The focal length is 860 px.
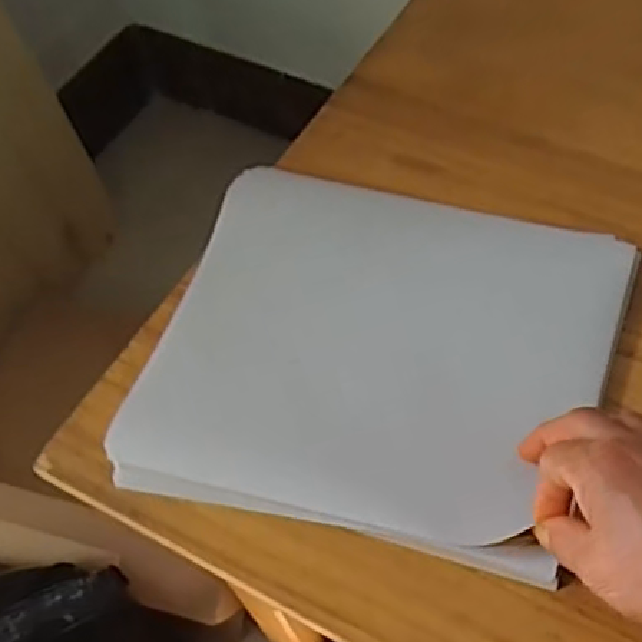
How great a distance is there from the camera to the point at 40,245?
42.14 inches

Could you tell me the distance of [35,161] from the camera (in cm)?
103.1

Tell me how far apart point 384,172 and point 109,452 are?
9.95 inches

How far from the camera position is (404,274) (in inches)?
20.51

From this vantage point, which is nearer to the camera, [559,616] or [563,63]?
[559,616]

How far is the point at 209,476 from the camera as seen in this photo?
0.471 m

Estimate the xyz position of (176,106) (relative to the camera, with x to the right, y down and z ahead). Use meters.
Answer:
(-0.210, -0.315, 1.319)

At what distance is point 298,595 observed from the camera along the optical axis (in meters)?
0.428

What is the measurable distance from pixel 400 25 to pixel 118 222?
629mm

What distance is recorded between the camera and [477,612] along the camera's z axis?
16.17 inches

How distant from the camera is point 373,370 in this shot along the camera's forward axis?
48.8 cm

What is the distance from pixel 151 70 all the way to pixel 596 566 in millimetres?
1133

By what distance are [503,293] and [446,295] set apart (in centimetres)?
3.4

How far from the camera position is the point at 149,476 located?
47.5cm

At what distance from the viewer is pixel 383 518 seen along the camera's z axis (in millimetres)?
430

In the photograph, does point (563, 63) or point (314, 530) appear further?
point (563, 63)

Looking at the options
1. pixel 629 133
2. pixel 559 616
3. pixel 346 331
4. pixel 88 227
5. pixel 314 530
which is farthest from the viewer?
pixel 88 227

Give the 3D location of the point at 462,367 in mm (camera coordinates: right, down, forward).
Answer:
(80, 27, 481)

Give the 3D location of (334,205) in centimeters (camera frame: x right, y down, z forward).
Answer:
(1.0, -7.3, 55.4)

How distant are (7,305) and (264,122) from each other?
41.7 cm

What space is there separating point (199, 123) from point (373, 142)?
736 millimetres

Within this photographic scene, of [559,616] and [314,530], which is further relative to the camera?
[314,530]

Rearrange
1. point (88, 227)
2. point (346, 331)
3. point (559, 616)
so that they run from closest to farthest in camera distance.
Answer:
point (559, 616) → point (346, 331) → point (88, 227)
